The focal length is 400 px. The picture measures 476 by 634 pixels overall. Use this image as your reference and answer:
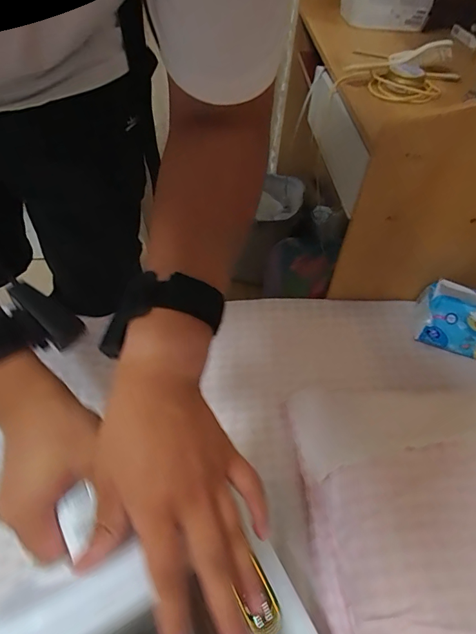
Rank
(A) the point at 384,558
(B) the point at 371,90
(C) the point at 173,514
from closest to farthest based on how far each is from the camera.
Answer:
(C) the point at 173,514, (A) the point at 384,558, (B) the point at 371,90

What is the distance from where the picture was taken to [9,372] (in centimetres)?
30.2

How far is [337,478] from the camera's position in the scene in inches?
17.52

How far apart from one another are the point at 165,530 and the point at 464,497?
12.98 inches

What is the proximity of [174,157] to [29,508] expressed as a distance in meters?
0.283

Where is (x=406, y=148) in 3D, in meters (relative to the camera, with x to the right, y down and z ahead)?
(0.207, -0.207, 0.471)

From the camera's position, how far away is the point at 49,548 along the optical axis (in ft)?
0.920

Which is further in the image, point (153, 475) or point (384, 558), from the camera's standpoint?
point (384, 558)

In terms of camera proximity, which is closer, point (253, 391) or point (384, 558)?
point (384, 558)

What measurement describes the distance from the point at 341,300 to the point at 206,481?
0.474 metres

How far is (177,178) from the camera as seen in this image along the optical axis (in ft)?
1.062

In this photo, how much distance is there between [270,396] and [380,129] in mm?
388

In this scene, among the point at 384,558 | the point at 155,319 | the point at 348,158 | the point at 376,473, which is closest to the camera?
the point at 155,319

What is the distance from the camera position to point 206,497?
0.255m

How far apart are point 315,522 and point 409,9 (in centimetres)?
97.0

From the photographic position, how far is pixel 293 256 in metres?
1.067

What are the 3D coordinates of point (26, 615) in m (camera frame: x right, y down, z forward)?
(-0.134, 0.190, 0.263)

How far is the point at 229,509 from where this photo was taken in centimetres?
26.4

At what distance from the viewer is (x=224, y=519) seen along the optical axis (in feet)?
0.851

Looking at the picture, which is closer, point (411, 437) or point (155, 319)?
point (155, 319)

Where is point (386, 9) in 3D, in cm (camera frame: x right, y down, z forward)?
(31.1, -64.4, 79.9)

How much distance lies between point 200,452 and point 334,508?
24.6 cm

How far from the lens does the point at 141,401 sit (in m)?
0.265
